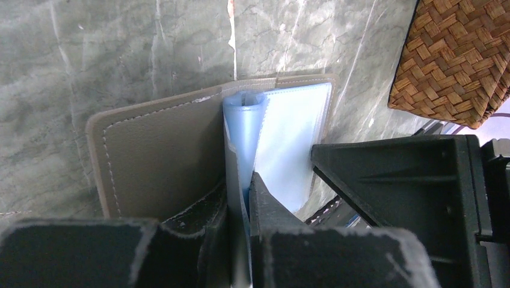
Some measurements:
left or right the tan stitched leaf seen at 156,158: left
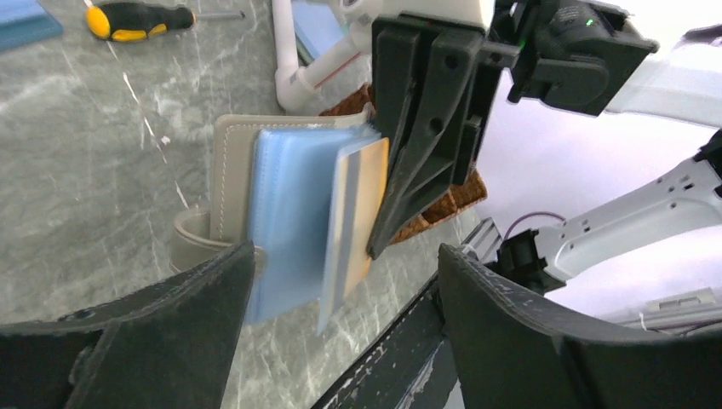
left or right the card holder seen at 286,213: left
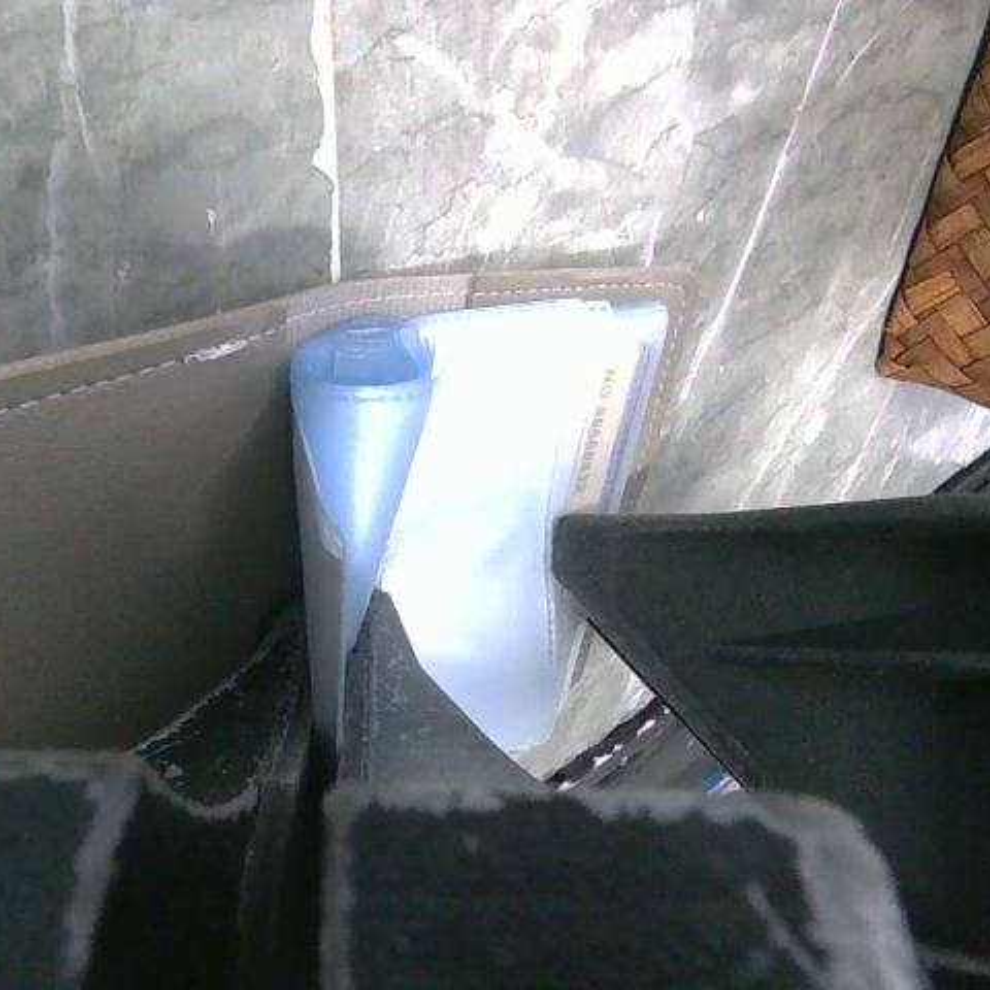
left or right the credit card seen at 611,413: right
